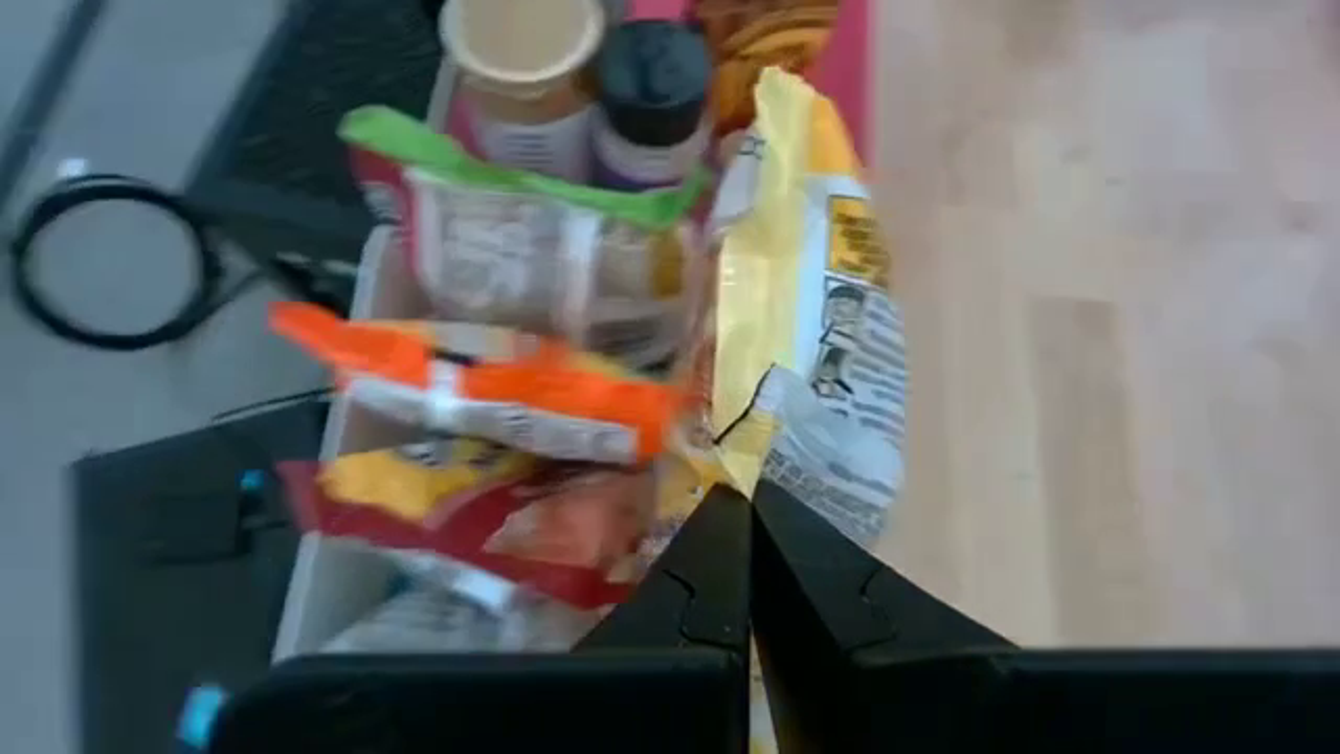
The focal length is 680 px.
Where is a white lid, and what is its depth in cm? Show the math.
Pixel: (518, 40)
Endpoints: (444, 41), (597, 41)
Span in the image = 597 - 444 = 153 px
Actual span ≈ 5.6 cm
Distance from the camera = focal length * actual span / span in the image = 680 * 5.6 / 153 = 24.9 cm
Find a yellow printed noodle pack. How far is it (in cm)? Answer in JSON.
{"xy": [811, 365], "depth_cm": 11.0}
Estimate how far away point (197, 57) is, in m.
1.378
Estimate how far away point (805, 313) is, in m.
0.111
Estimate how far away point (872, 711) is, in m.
0.054
